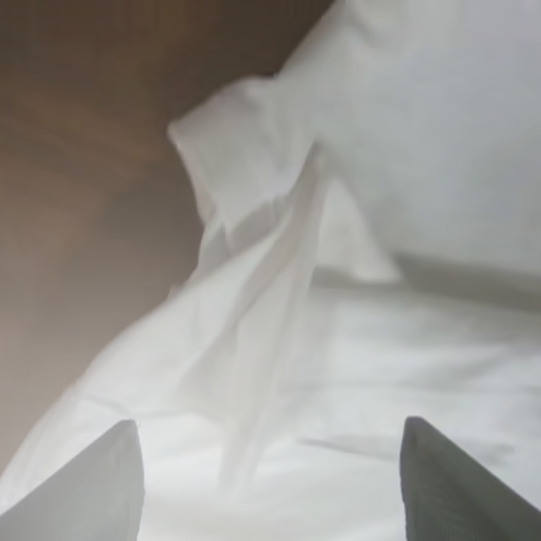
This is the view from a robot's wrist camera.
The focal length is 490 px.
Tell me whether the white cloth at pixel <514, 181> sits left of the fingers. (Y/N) N.
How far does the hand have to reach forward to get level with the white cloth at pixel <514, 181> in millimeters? Approx. 114 mm.
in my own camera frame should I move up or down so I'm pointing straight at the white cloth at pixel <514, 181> Up.
